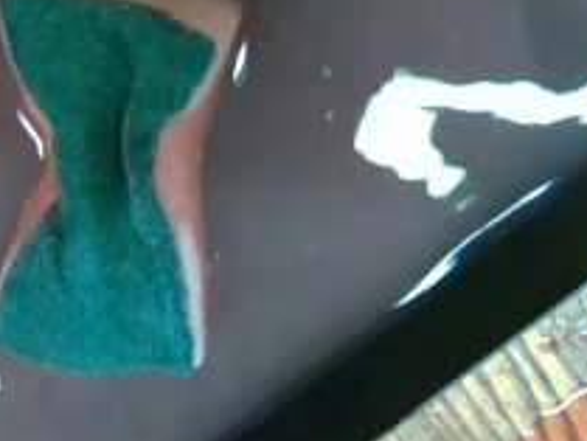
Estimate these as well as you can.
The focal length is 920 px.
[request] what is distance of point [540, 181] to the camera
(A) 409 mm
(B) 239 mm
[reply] B
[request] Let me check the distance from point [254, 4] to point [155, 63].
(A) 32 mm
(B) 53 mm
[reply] A
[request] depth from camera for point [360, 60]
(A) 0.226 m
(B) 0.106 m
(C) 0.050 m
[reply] A
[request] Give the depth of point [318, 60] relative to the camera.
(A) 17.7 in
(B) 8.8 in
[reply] B
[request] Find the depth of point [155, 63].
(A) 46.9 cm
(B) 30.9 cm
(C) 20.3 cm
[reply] C
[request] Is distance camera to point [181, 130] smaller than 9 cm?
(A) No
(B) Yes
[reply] A
